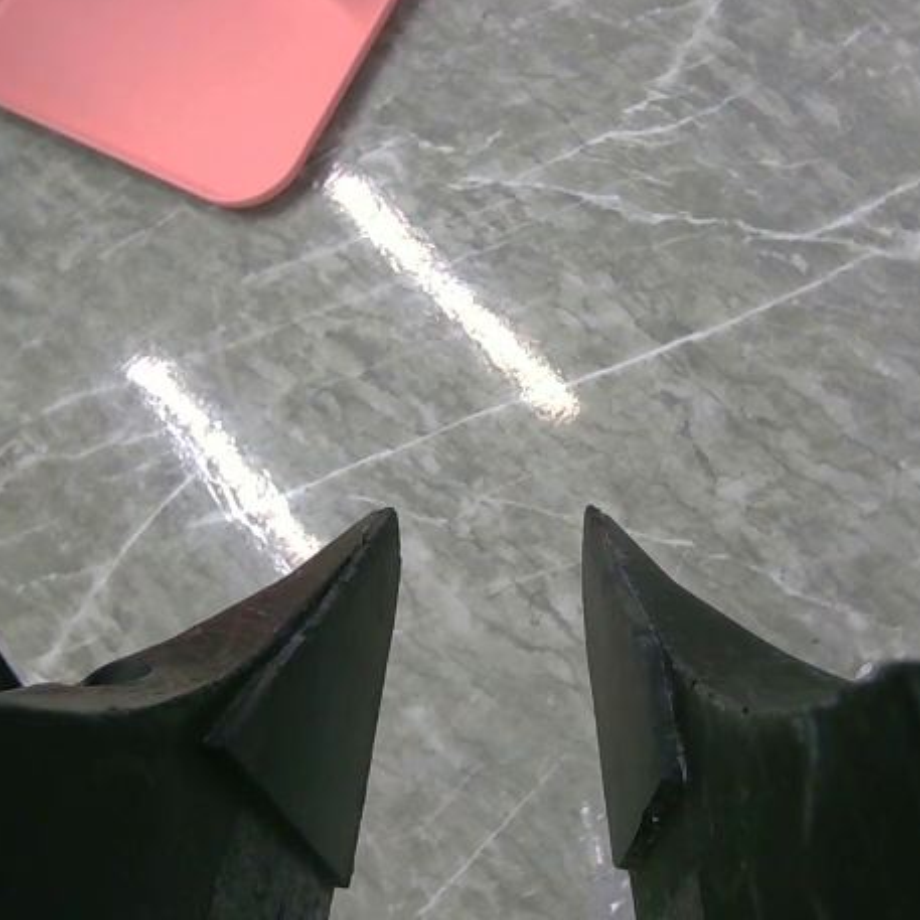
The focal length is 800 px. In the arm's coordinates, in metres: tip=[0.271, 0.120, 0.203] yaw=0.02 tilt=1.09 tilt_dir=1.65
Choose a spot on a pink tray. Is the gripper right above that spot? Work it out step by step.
Pink tray: pixel (198, 65)
Spot straight below the gripper: (560, 572)
Gap right in the image ≈ -0.184 m
Gap up in the image ≈ 0.257 m
Image right, in the arm's axes = (cos(yaw), sin(yaw)) = (cos(0.02), sin(0.02)) = (1.000, 0.020)
Image up, in the arm's axes = (-sin(yaw), cos(yaw)) = (-0.020, 1.000)
Move = gap right × image right + gap up × image up = -0.184 × (1.000, 0.020) + 0.257 × (-0.020, 1.000) = (-0.189, 0.253) m
Goal = tip + move = (0.271, 0.120) + (-0.189, 0.253) = (0.082, 0.373) m
Length of the move = √((-0.189)² + 0.253²) = 0.316 m
Lined up (within 0.02 m)? 0.316 ≥ 0.02, so no
